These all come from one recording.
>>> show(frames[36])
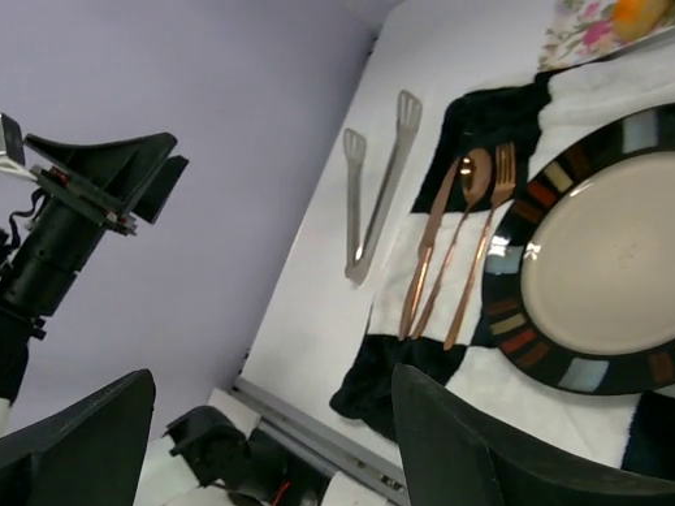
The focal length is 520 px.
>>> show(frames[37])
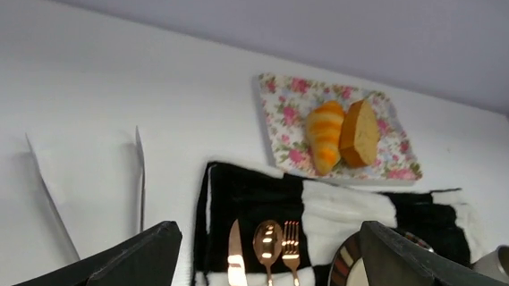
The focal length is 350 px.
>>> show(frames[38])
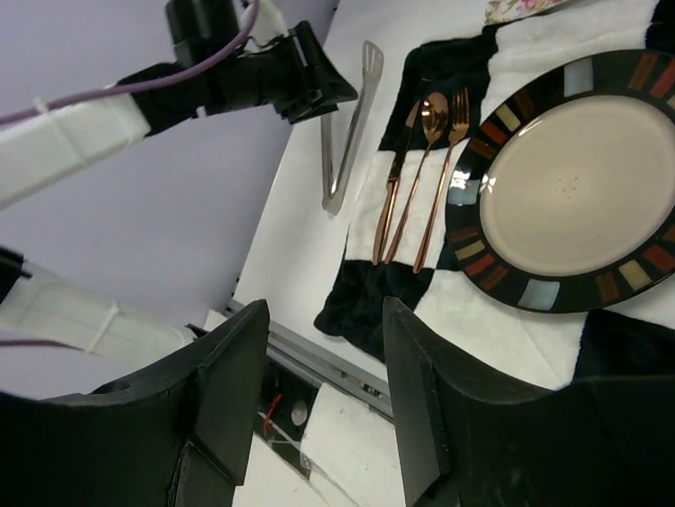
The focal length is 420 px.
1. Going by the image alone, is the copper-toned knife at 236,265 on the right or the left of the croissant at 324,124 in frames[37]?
left
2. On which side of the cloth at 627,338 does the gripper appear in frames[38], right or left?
left
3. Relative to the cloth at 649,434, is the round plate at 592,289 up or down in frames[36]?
up
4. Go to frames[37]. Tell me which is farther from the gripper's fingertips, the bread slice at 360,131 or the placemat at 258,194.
the bread slice
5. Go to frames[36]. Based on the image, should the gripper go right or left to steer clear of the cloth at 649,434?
left
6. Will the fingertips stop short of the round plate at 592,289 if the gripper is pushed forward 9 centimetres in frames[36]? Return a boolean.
true
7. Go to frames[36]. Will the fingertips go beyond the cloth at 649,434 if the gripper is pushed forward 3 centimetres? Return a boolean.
false
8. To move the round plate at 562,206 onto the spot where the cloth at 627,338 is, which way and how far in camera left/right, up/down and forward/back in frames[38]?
1.4 centimetres to the right, 9.8 centimetres down, 6.0 centimetres back
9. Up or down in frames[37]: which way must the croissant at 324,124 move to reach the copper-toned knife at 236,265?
down
